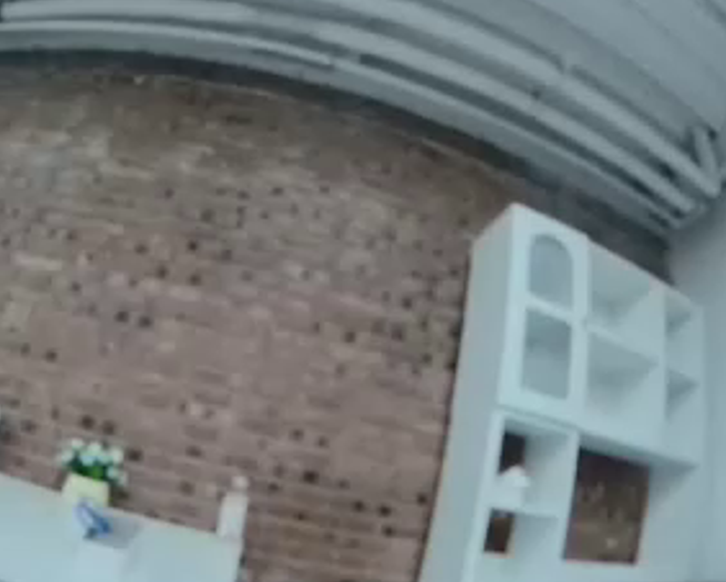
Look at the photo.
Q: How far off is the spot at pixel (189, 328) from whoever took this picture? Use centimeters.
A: 112.9 centimeters
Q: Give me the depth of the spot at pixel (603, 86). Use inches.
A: 61.6 inches
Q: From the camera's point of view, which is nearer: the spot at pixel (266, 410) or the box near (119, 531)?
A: the box near (119, 531)
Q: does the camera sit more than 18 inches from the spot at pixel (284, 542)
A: yes
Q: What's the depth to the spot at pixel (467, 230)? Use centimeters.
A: 156.7 centimeters
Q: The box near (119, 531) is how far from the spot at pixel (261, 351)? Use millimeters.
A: 690 millimeters
